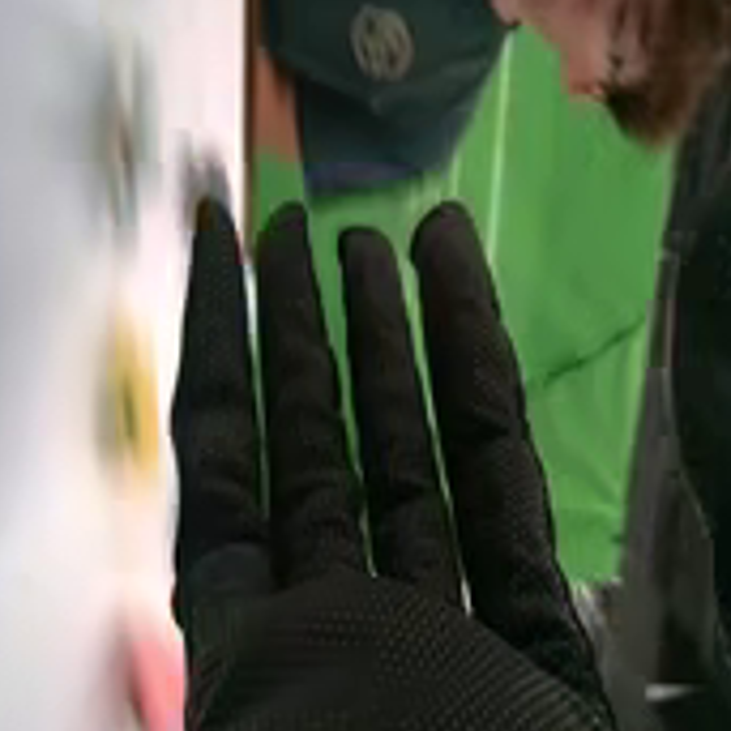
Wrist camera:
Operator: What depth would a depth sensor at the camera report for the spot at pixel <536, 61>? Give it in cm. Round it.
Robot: It's about 137 centimeters away.
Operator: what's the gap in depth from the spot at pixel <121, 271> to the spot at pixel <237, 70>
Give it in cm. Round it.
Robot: The spot at pixel <237, 70> sits 17 centimeters further back.
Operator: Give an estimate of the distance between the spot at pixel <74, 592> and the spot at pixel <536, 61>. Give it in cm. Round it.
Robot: ~143 centimeters
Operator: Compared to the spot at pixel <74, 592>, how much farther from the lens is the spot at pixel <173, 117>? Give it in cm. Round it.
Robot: My estimate is 8 centimeters.
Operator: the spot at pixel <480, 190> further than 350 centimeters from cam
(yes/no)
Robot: no
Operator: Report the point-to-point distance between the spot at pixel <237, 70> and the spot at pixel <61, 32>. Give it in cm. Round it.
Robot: Straight line: 23 centimeters.
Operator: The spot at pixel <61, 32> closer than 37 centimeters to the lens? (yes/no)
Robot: yes
